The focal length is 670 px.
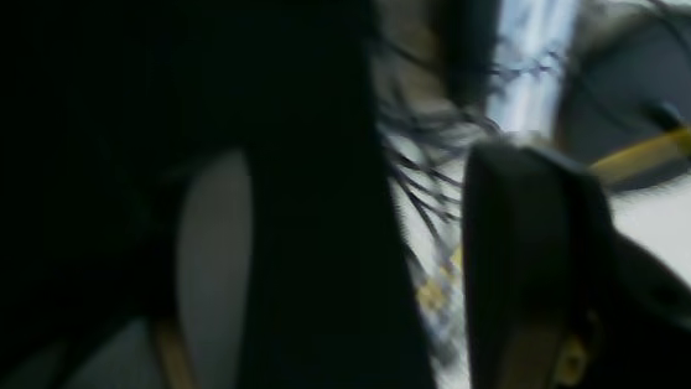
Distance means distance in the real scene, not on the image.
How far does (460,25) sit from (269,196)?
35.6 centimetres

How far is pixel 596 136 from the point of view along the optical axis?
731mm

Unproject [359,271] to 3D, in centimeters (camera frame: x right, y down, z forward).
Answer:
(0.6, 3.4, 28.7)

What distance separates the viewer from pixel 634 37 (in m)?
0.676

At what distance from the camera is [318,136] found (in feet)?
1.201

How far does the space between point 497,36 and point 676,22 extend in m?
0.200

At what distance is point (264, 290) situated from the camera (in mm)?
278

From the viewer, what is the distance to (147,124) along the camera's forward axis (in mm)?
390

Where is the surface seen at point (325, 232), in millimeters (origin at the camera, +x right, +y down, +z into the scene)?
(-9, 18, 307)

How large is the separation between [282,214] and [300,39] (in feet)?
0.586

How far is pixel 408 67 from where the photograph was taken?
0.680 m

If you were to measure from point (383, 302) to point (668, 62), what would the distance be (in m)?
0.552

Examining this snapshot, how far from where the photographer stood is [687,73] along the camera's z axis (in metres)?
0.690

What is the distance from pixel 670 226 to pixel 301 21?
23.33 inches

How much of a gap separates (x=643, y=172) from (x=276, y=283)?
0.602 meters

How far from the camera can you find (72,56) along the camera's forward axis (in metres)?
0.445

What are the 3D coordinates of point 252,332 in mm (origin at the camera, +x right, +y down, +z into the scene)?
(-36, 54, 262)

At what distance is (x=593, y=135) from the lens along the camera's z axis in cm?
73.1
